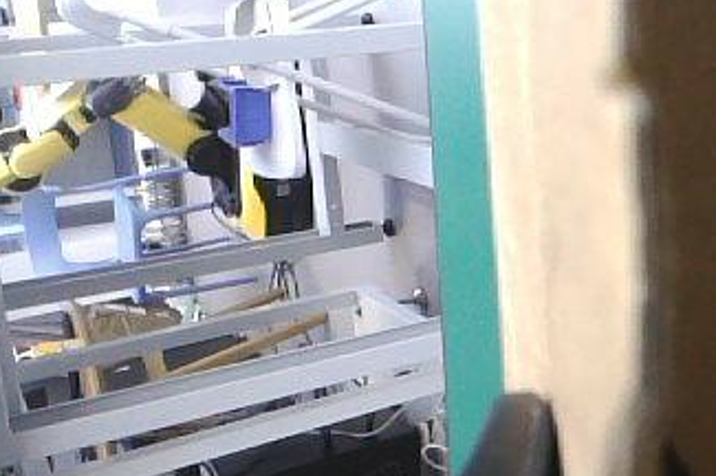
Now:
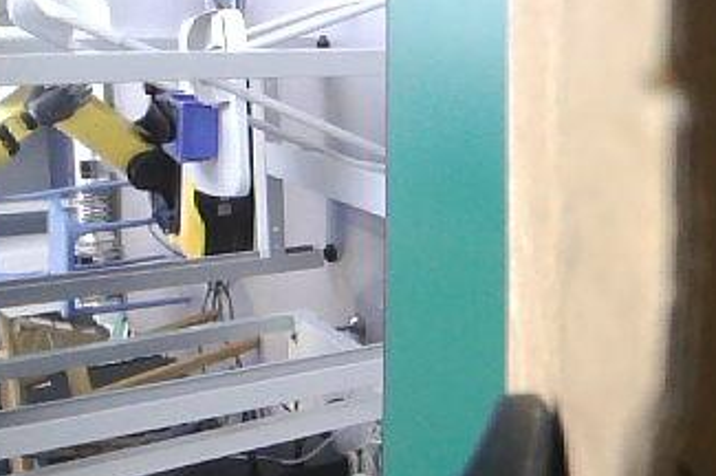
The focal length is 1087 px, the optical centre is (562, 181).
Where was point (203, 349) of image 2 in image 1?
[273, 328]
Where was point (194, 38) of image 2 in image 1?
[240, 23]
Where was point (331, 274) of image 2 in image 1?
[391, 248]
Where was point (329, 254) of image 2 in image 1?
[388, 229]
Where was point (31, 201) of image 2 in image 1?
[97, 191]
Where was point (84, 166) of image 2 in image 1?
[146, 154]
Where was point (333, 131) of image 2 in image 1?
[383, 107]
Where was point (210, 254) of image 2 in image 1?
[272, 235]
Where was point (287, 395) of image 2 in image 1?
[356, 370]
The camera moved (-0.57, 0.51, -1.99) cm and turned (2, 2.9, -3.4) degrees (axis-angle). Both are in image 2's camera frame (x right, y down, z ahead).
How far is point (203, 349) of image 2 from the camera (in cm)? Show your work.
In image 1: (273, 328)
Lens distortion: small
With the camera's turn undone = (273, 328) rotated by (-2, -2.9, 3.4) degrees = (202, 350)
Disparity in x = 202 − 203 = -1 px, too small to triangulate
Estimated depth ≈ 361.8 cm
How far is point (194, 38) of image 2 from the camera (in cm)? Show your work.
In image 1: (240, 23)
Lens distortion: small
With the camera's turn undone = (240, 23) rotated by (-2, -2.9, 3.4) degrees = (190, 39)
Disparity in x = 190 − 194 = -4 px, too small to triangulate
Estimated depth ≈ 316.4 cm
